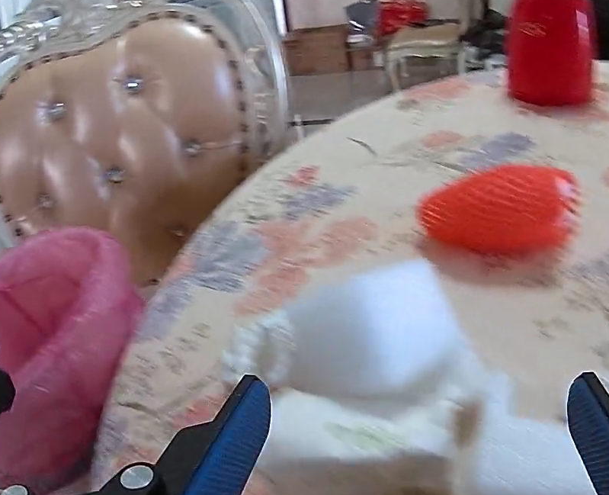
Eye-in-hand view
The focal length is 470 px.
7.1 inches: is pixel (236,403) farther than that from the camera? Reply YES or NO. NO
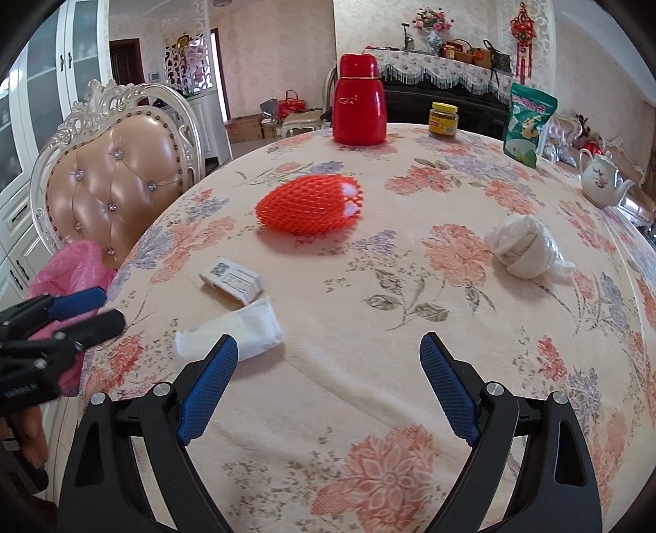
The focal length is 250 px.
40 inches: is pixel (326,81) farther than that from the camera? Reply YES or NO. YES
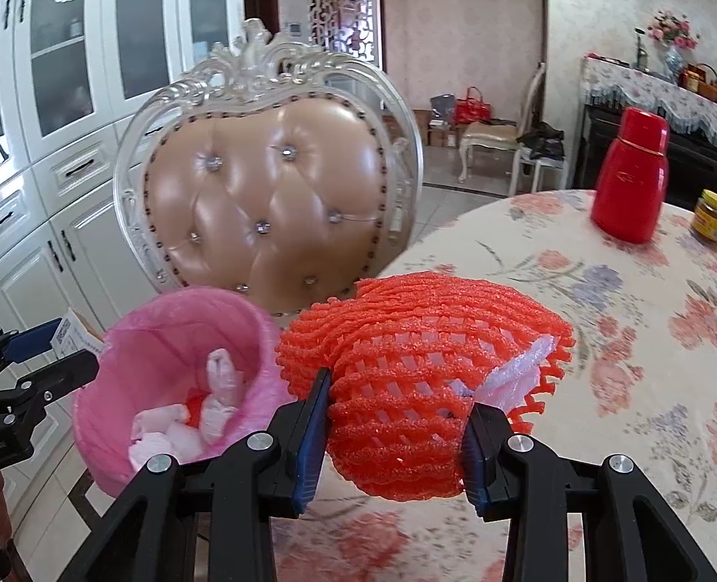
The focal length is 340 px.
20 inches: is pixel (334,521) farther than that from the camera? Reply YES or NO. NO
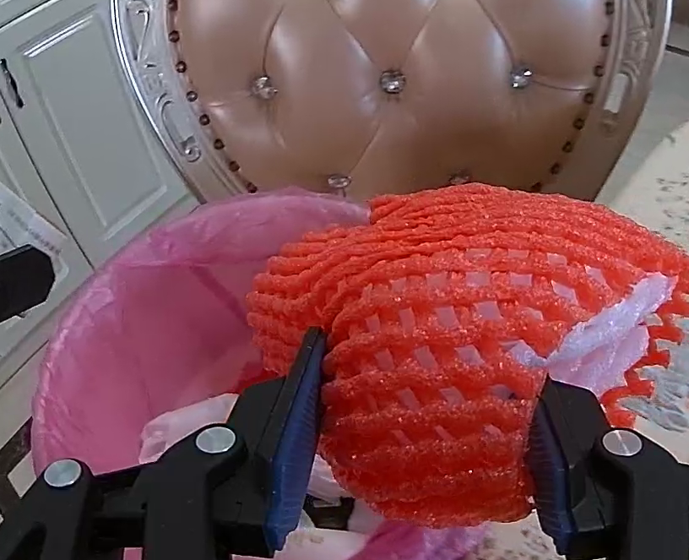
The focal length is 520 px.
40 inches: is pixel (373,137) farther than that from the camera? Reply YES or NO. NO
